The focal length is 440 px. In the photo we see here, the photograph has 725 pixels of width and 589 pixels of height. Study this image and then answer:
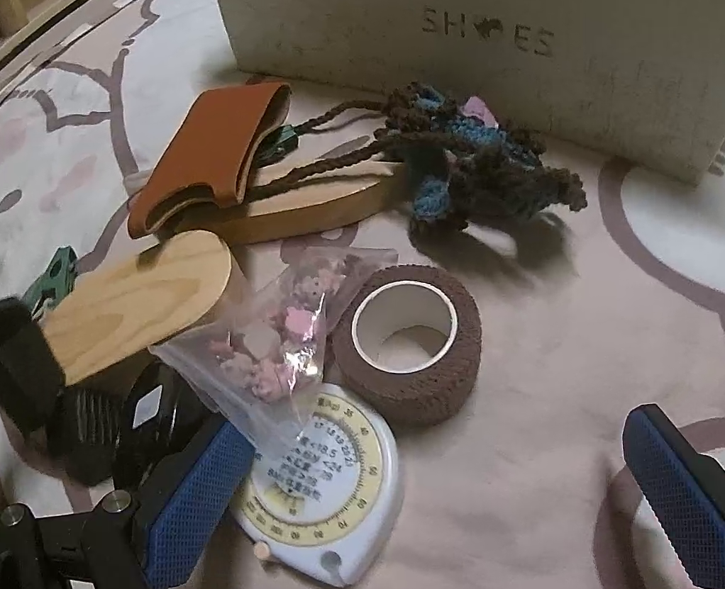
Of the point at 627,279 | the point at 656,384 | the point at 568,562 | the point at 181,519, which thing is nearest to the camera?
the point at 181,519

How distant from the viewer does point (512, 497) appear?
0.110 metres

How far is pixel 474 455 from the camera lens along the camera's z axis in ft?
0.391

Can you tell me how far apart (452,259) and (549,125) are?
9.9 cm

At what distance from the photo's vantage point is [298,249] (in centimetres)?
17.2

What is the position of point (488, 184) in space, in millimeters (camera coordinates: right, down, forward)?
(37, -33, 124)

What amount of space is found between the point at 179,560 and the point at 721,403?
16.5 centimetres

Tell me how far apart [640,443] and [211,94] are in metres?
0.229

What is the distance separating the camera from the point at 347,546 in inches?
3.85

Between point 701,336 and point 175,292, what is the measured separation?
0.189 meters

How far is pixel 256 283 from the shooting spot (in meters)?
0.166

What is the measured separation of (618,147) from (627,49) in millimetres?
54

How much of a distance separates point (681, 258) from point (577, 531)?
11.7 cm

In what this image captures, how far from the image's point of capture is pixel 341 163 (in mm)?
162

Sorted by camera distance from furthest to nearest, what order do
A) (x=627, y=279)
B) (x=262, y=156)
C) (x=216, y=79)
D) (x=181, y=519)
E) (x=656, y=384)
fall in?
(x=216, y=79) → (x=262, y=156) → (x=627, y=279) → (x=656, y=384) → (x=181, y=519)

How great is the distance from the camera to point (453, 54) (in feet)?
0.618

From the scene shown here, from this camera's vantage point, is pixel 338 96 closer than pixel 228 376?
No

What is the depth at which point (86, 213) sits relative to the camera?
205 millimetres

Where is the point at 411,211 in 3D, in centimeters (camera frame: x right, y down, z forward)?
(1.9, -3.3, 17.2)

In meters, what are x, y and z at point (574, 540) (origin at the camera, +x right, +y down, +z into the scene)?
(0.057, 0.071, 0.100)

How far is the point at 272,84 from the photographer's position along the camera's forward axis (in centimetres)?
19.2

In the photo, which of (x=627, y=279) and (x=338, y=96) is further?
(x=338, y=96)
